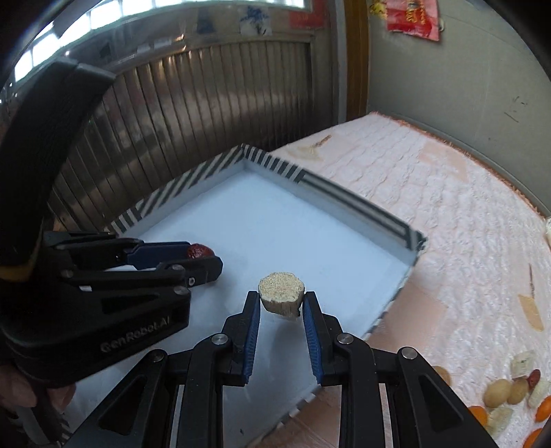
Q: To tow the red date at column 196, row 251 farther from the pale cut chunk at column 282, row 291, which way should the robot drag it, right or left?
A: left
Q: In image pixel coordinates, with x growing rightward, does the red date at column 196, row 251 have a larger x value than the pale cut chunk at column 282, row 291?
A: no
